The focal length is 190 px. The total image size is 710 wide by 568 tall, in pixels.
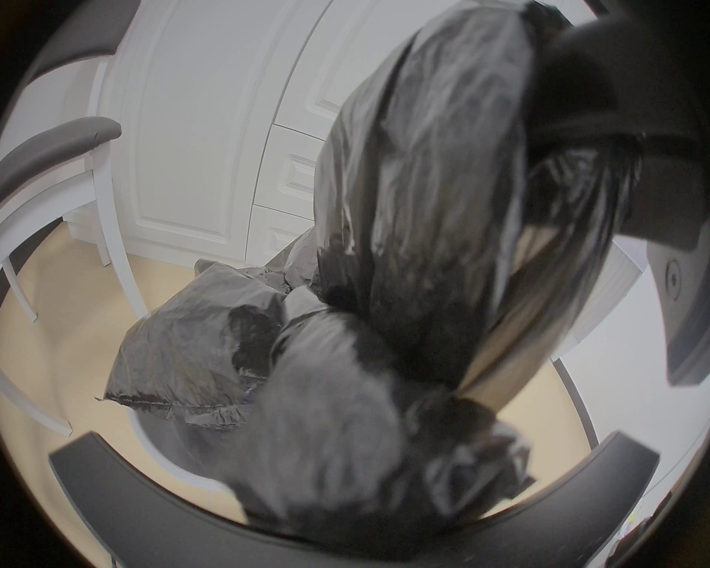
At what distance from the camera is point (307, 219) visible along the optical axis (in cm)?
45.4

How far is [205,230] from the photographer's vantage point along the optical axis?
0.411 meters

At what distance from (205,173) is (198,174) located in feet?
0.064

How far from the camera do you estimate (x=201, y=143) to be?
0.273 m

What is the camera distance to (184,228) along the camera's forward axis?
0.393 meters

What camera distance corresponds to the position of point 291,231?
0.468m

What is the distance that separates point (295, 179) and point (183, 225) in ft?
1.073

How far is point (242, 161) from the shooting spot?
0.326 m

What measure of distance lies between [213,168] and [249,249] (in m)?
0.229

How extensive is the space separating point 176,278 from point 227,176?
0.343 m

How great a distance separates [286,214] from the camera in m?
0.433

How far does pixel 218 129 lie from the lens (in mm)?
266

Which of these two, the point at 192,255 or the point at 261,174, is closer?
the point at 261,174

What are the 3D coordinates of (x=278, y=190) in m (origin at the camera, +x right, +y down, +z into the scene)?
(-0.170, -0.213, 0.389)

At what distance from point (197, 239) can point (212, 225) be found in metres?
0.072

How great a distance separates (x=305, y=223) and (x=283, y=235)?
68 mm

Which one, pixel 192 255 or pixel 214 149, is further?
pixel 192 255

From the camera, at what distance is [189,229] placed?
15.70 inches

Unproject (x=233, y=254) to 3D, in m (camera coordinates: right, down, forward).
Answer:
(-0.337, -0.085, 0.480)

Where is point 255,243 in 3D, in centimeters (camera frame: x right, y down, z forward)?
(-26.0, -11.0, 47.1)
